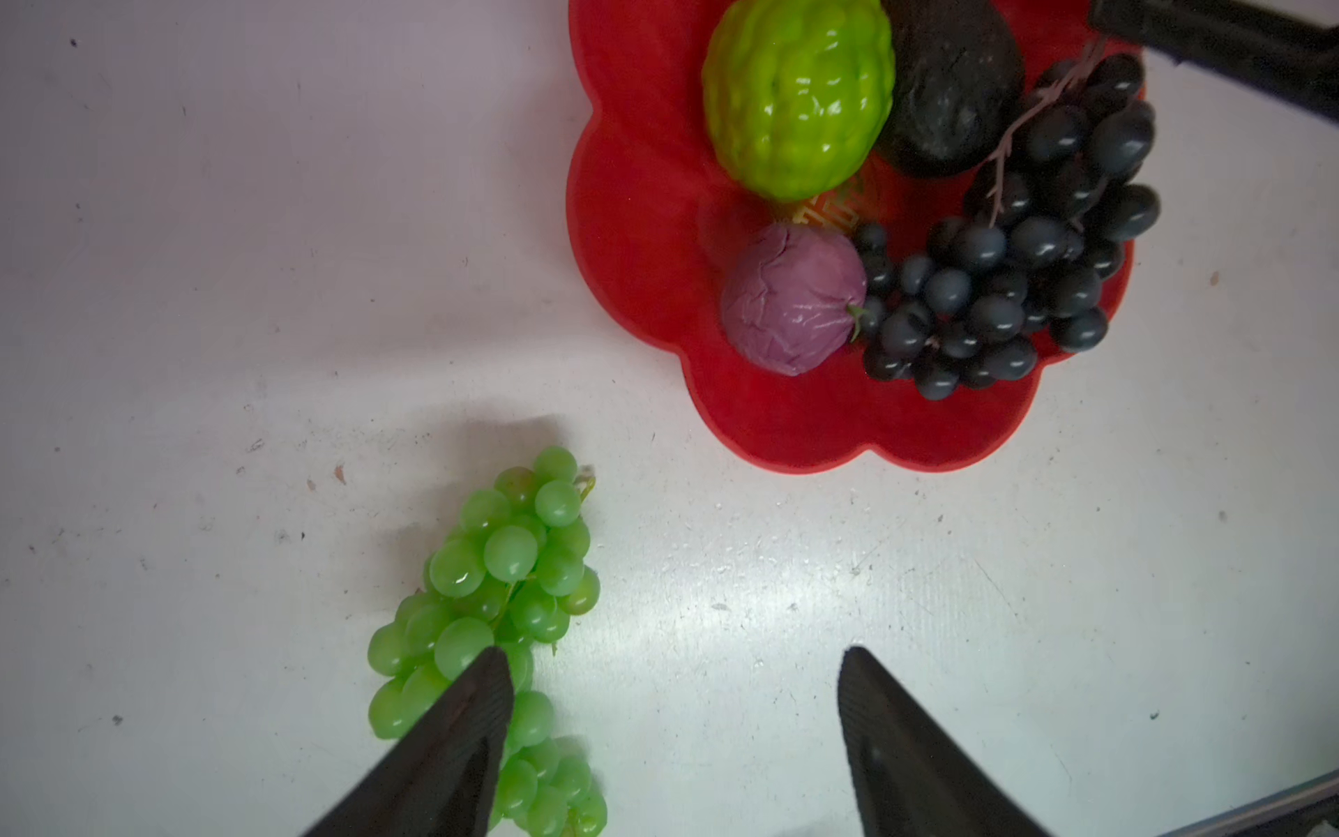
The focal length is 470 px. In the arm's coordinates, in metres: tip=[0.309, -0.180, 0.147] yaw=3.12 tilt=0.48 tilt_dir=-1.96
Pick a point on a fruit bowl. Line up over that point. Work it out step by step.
Fruit bowl: pixel (636, 217)
Going straight down, the gripper lands at: (619, 515)
Error right in the image ≈ 0.006 m
Error up in the image ≈ 0.125 m
Image right, in the arm's axes = (cos(yaw), sin(yaw)) = (cos(3.12), sin(3.12)) = (-1.000, 0.022)
Image up, in the arm's axes = (-sin(yaw), cos(yaw)) = (-0.022, -1.000)
Move = error right × image right + error up × image up = 0.006 × (-1.000, 0.022) + 0.125 × (-0.022, -1.000) = (-0.009, -0.125) m
Target = tip + move = (0.309, -0.180) + (-0.009, -0.125) = (0.300, -0.305) m
Distance to move = √((-0.009)² + (-0.125)²) = 0.125 m
Already lined up (within 0.02 m)? 0.125 ≥ 0.02, so no
